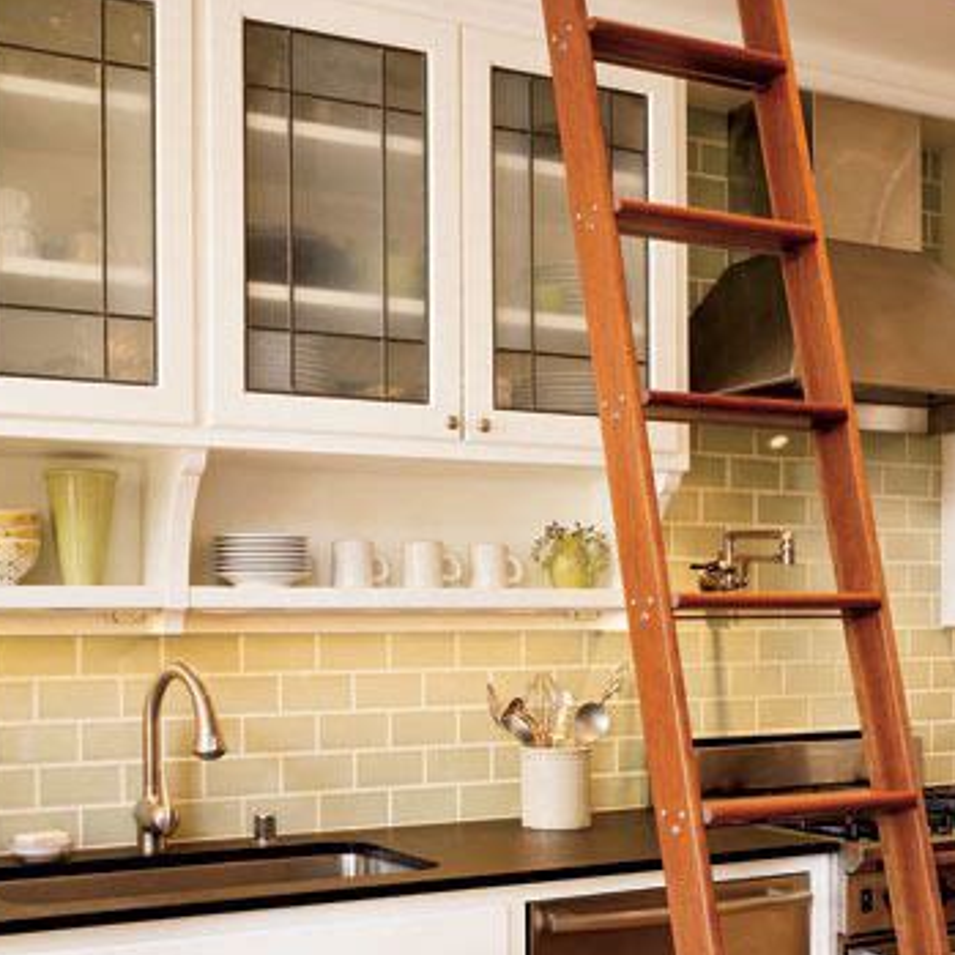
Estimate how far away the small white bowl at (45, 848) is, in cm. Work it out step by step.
Edge pixels: (10, 849), (72, 844)
Physical size ≈ 11.1 cm
Apparent size = sqrt((72 - 10)^2 + (849 - 844)^2) = 62 px
Focal length ≈ 1800 px
Depth = focal length * physical size / apparent size = 1800 * 11.1 / 62 = 322.3 cm
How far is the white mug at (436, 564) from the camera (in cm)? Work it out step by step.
Edge pixels: (402, 565), (462, 565)
Physical size ≈ 12.2 cm
Apparent size = 462 - 402 = 60 px
Depth = focal length * physical size / apparent size = 1800 * 12.2 / 60 = 366.0 cm
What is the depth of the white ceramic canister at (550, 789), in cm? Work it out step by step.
Edge pixels: (554, 746), (554, 832)
Physical size ≈ 17.6 cm
Apparent size = 832 - 746 = 86 px
Depth = focal length * physical size / apparent size = 1800 * 17.6 / 86 = 368.4 cm
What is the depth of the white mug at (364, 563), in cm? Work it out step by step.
Edge pixels: (332, 565), (389, 565)
Physical size ≈ 11.4 cm
Apparent size = 389 - 332 = 57 px
Depth = focal length * physical size / apparent size = 1800 * 11.4 / 57 = 360.0 cm
